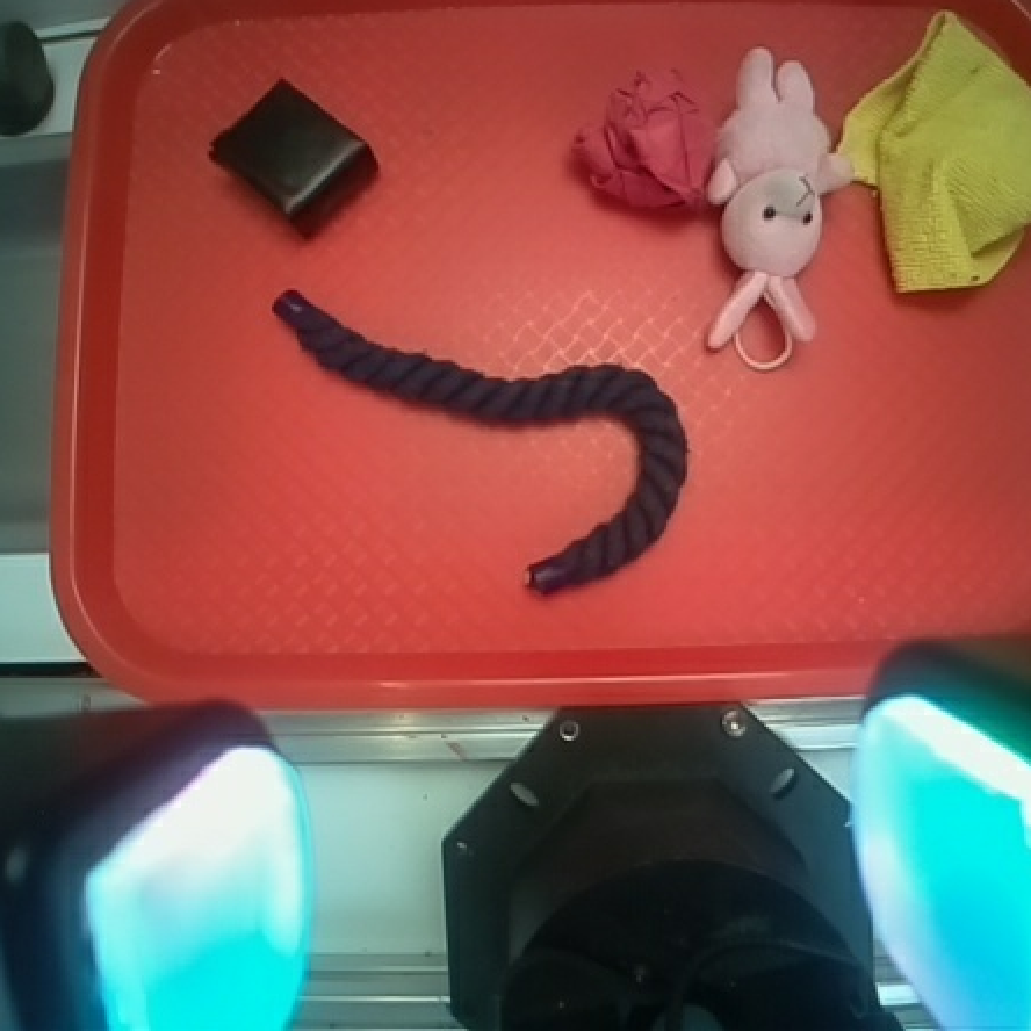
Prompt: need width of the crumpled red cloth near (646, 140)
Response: 51 millimetres

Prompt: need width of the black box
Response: 49 millimetres

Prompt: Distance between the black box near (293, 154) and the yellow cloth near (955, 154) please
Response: 247 millimetres

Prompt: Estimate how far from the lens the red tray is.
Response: 286 millimetres

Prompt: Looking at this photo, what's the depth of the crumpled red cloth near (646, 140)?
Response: 270 millimetres

